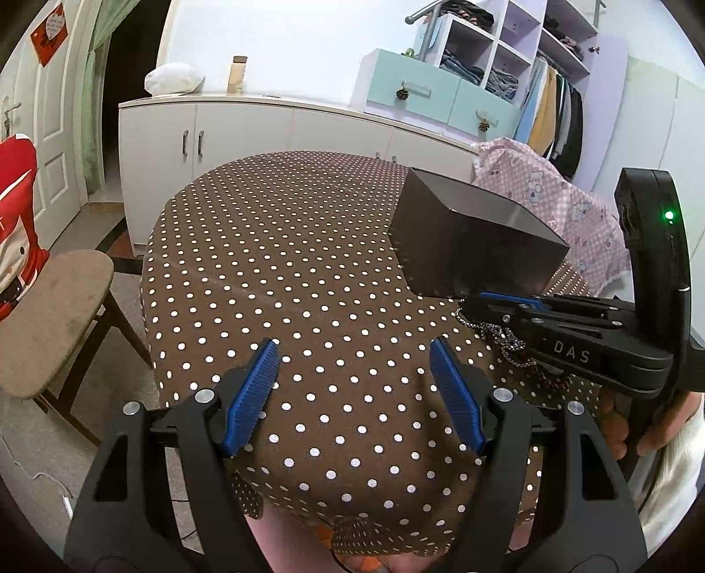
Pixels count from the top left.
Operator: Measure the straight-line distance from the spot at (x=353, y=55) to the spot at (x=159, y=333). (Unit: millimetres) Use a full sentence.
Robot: As the crow flies, the spot at (x=353, y=55) to the spot at (x=159, y=333) is 1449 mm.
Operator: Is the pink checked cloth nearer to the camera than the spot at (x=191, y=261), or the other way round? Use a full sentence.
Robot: Comparing how far the spot at (x=191, y=261) and the pink checked cloth are from the camera, the nearer is the spot at (x=191, y=261).
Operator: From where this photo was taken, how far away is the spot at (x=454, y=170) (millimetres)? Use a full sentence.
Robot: The range from the camera to the spot at (x=454, y=170) is 1043 mm.
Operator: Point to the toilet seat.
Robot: I can't see the toilet seat here.
